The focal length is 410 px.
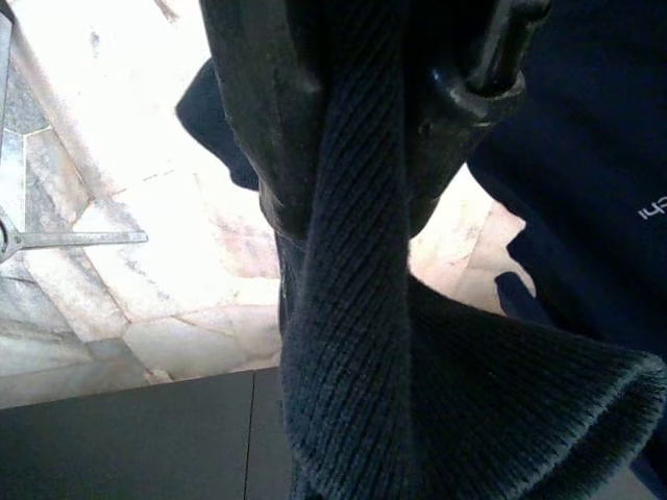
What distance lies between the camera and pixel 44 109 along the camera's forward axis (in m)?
0.697

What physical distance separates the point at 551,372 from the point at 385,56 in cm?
5.1

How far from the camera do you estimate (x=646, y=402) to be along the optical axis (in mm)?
63

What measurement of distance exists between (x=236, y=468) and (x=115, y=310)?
53.9 cm

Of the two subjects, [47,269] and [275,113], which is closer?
[275,113]

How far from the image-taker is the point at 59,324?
0.959 metres

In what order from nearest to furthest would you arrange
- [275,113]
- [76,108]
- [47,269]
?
[275,113] → [76,108] → [47,269]

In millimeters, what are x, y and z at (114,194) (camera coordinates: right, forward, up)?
(-420, 794, 120)

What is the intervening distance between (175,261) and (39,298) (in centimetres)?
32.5

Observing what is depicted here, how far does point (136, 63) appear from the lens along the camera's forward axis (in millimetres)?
665

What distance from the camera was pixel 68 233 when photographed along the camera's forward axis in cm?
64.4

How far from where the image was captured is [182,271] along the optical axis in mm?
905

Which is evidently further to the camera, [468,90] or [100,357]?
[100,357]

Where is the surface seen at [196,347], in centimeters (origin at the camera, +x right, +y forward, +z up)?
(-34.2, 103.6, -22.5)

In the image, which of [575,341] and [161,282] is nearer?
[575,341]

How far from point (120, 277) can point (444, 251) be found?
2.348 feet

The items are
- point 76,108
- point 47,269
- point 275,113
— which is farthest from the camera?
point 47,269

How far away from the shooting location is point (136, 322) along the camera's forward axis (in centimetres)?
97.5

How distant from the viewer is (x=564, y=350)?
6.3 cm

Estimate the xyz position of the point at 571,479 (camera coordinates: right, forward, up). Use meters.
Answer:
(0.035, 0.061, -0.033)

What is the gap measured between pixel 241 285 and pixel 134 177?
315 millimetres

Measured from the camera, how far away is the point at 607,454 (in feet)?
0.206

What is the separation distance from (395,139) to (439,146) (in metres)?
0.012
